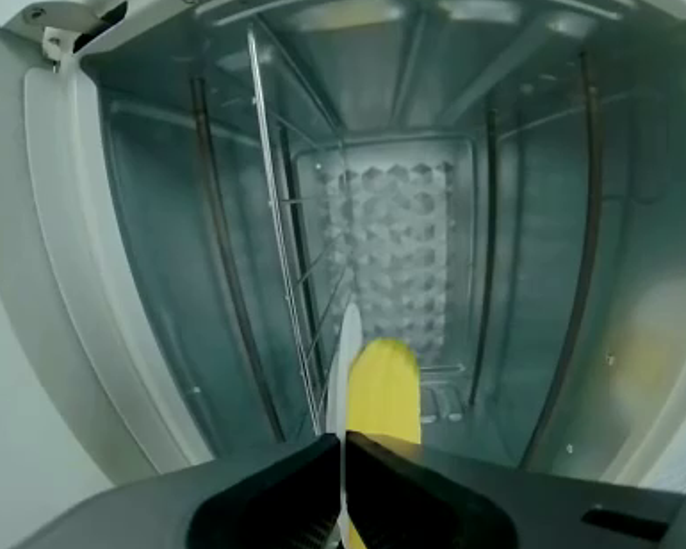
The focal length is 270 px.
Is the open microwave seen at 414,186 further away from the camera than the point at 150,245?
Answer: yes
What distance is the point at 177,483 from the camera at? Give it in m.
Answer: 0.053 meters
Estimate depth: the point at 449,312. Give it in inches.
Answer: 12.7 inches
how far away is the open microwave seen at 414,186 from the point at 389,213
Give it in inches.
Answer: 1.6 inches
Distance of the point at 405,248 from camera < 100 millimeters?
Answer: no
